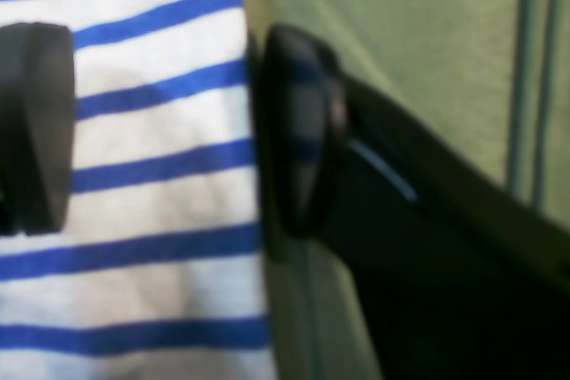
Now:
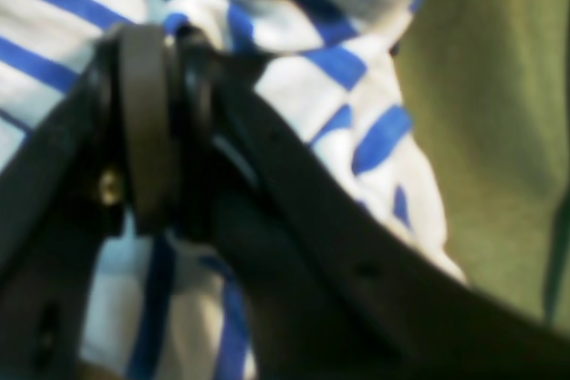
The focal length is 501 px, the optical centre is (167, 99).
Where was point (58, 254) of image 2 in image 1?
on the gripper
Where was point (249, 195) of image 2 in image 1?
on the gripper
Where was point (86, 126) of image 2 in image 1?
on the gripper
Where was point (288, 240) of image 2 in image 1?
on the gripper
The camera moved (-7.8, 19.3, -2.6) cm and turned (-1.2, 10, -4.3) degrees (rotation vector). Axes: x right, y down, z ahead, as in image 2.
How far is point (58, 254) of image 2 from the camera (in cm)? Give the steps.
Same point in image 1: it moves with the camera, so can't triangulate
Depth ≈ 7.5 cm
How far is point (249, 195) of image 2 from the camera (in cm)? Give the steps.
Same point in image 1: it moves with the camera, so can't triangulate
Depth ≈ 8.0 cm
